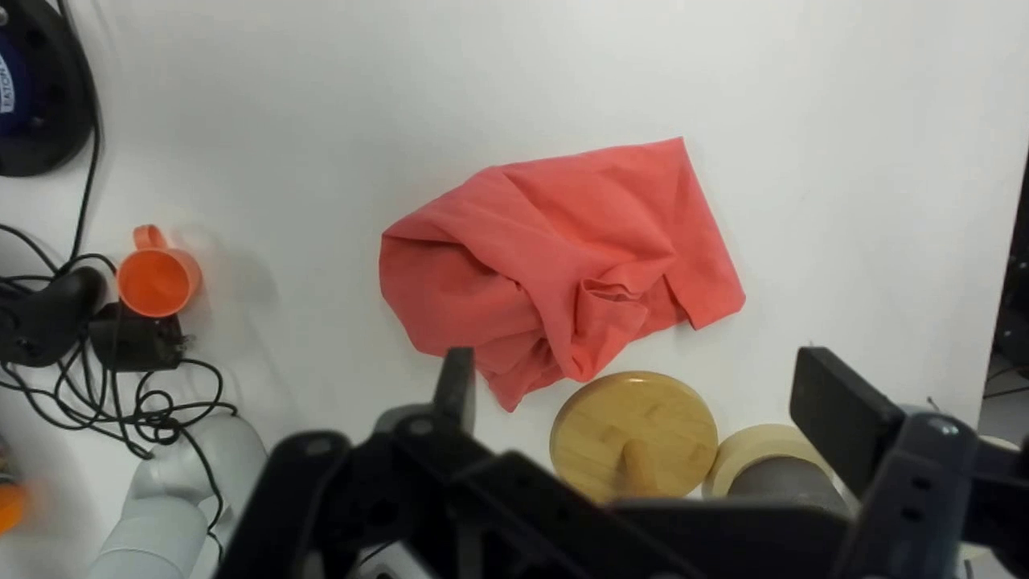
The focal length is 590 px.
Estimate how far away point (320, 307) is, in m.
0.56
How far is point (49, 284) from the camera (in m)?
0.52
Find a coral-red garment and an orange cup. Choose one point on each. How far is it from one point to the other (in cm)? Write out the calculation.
Coral-red garment: pixel (563, 258), depth ≈ 42.1 cm
Orange cup: pixel (158, 272), depth ≈ 51.1 cm
Difference across the image ≈ 34.3 cm
Depth difference = 51.1 - 42.1 = 9.0 cm
Straight-line distance = sqrt(difference across the image^2 + depth difference^2) = sqrt(34.3^2 + 9.0^2) = 35.5 cm
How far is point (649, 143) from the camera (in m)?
0.47
